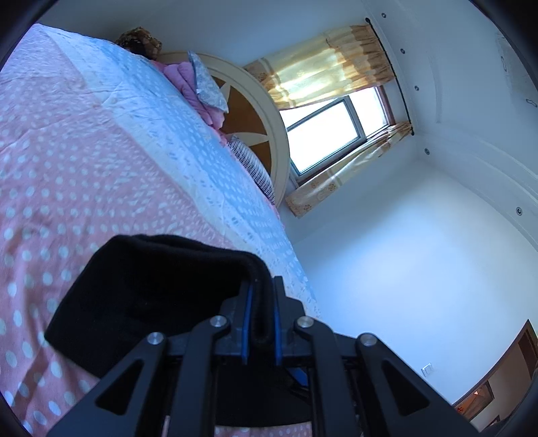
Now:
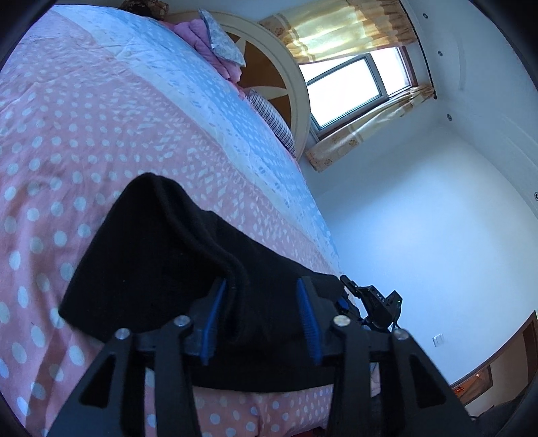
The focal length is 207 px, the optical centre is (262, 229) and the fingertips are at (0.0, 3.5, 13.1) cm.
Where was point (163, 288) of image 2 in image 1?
[125, 326]
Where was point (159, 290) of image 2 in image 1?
[122, 326]
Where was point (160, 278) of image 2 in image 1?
[123, 317]
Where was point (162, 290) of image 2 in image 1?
[124, 327]
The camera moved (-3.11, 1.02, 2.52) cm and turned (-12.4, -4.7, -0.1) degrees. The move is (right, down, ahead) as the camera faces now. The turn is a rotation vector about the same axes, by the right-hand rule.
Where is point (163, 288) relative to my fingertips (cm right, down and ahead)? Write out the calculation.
Same point in image 1: (125, 326)
Lens distortion: too large to triangulate
Depth ≈ 12.3 cm
Right of the camera ≈ -6.7 cm
Down from the camera ≈ 4.0 cm
From the fingertips = (right, down, depth) - fingertips = (-6.7, 4.0, 12.3) - (0.0, 3.5, 13.1) = (-6.7, 0.5, -0.8) cm
Would closing now pinch that exact spot? no
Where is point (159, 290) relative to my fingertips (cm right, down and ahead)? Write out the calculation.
Same point in image 1: (122, 326)
Lens distortion: too large to triangulate
Depth ≈ 12.0 cm
Right of the camera ≈ -6.9 cm
Down from the camera ≈ 4.0 cm
From the fingertips = (right, down, depth) - fingertips = (-6.9, 4.0, 12.0) - (0.0, 3.5, 13.1) = (-6.9, 0.5, -1.1) cm
Would closing now pinch that exact spot? no
